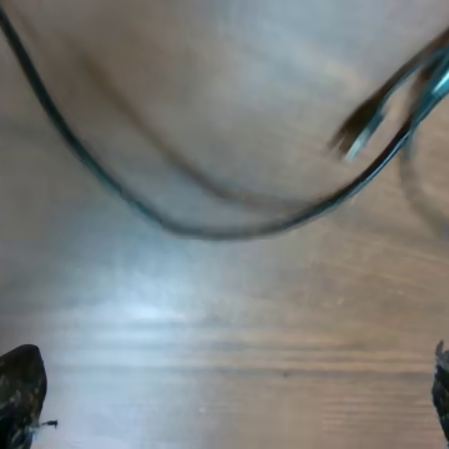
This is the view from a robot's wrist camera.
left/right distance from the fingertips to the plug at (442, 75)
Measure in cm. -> right 10.3cm
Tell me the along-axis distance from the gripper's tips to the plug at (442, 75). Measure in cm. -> 15.0cm
